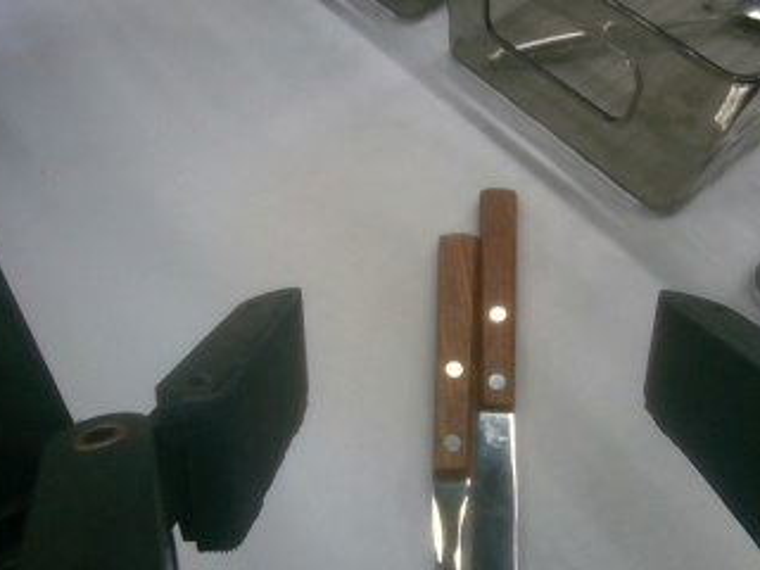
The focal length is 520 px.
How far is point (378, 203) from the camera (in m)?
0.239
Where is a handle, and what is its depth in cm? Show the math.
Location: (459, 245)
Edge pixels: (452, 476), (459, 236)
Size in pixels = sqrt((459 - 452)^2 + (476 - 236)^2) = 240 px
True size ≈ 9.4 cm
Distance from the camera = focal length * true size / size in pixels = 520 * 9.4 / 240 = 20.4 cm
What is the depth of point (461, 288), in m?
0.204
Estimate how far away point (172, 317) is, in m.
0.217
